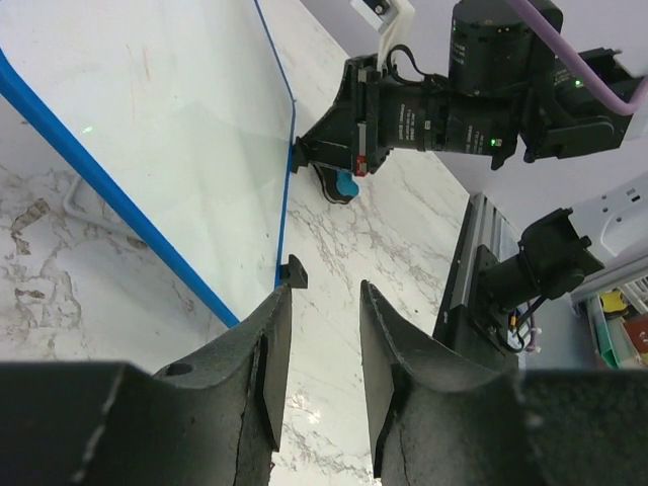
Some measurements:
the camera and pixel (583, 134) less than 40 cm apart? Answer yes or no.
yes
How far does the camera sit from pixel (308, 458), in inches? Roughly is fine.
10
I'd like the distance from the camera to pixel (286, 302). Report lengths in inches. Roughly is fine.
5
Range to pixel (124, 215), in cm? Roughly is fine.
15
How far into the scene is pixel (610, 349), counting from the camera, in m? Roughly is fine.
0.68
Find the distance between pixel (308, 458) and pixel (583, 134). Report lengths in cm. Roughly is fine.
31
